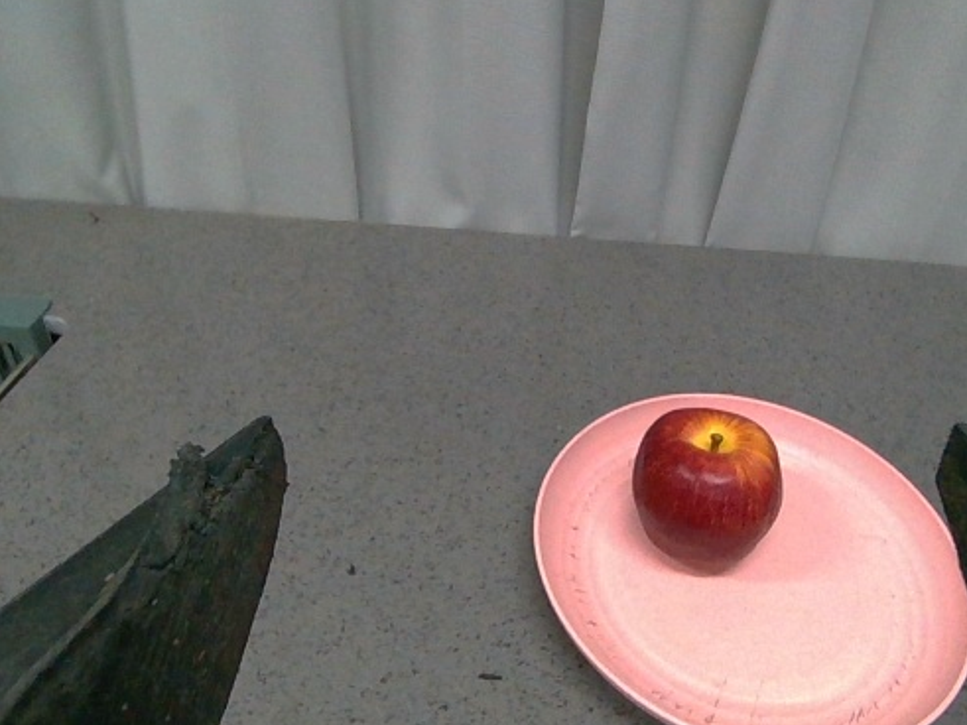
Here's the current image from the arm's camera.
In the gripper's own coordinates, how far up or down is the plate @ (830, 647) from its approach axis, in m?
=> You'd move 0.275 meters down.
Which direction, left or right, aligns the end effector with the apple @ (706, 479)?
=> I'm going with right.
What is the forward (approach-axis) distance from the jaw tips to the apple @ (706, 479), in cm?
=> Close to 21.6 centimeters.
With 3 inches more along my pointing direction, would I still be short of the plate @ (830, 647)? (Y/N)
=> Y
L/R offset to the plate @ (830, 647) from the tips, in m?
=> Roughly 0.138 meters right for the plate @ (830, 647).
